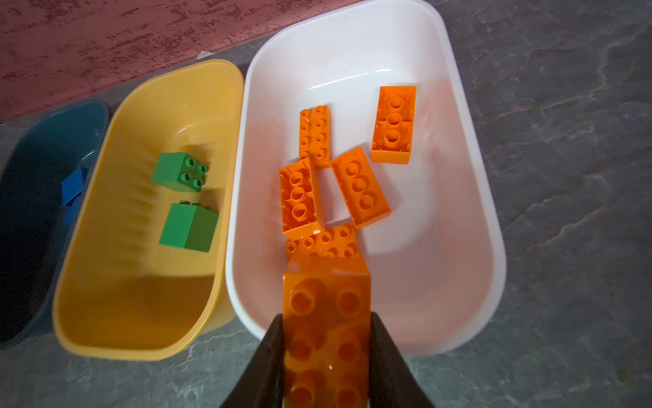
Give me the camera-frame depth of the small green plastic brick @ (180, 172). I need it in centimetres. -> 23.8 cm
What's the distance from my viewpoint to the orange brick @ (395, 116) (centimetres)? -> 20.2 cm
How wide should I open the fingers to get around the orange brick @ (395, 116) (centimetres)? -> 3.1 cm
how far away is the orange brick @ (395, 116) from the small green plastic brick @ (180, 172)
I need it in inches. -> 8.6 in
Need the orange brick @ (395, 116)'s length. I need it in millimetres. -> 67 mm
